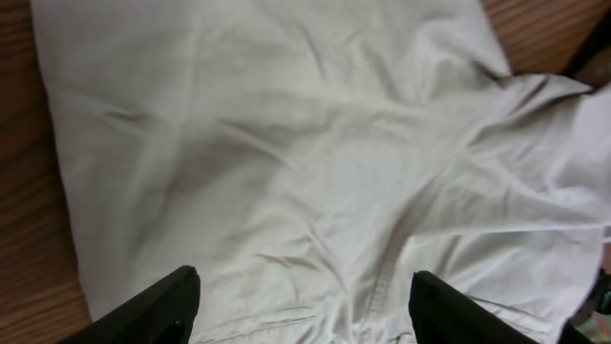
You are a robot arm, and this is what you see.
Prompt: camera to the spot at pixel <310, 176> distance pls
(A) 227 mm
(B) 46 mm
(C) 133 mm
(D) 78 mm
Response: A

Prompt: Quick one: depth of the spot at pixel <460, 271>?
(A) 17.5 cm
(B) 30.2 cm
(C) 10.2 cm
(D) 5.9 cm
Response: B

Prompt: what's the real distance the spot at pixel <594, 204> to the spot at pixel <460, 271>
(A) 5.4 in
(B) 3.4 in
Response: A

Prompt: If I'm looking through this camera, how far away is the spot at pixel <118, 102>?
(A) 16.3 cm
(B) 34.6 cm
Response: A

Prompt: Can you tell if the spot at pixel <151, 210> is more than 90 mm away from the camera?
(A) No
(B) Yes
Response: B

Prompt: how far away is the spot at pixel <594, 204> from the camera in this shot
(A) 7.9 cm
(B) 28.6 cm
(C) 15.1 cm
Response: B

